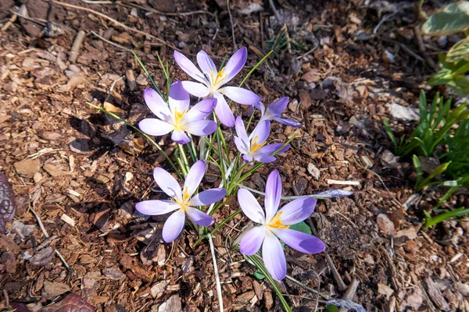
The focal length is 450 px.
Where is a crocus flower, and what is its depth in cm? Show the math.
Position in the image: (276, 226)
Edge pixels: (269, 175), (284, 276)
Apparent size = sqrt((284 - 269)^2 + (276 - 175)^2) = 102 px
Real size ≈ 6.4 cm
Distance from the camera = focal length * real size / apparent size = 450 * 6.4 / 102 = 28.2 cm
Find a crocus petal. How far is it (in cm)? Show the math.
Position in the image: (300, 240)
Edge pixels: (270, 229), (324, 249)
Apparent size = sqrt((324 - 270)^2 + (249 - 229)^2) = 58 px
Real size ≈ 3.5 cm
Distance from the camera = focal length * real size / apparent size = 450 * 3.5 / 58 = 27.2 cm
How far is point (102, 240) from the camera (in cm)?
33.0
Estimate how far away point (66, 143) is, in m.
0.366
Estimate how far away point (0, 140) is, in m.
0.349
